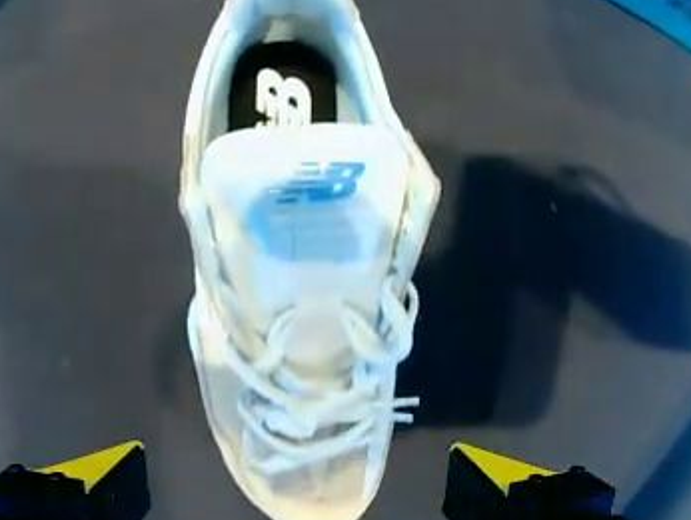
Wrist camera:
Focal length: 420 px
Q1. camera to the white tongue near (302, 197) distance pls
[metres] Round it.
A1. 0.12

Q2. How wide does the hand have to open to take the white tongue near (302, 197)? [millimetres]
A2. 58

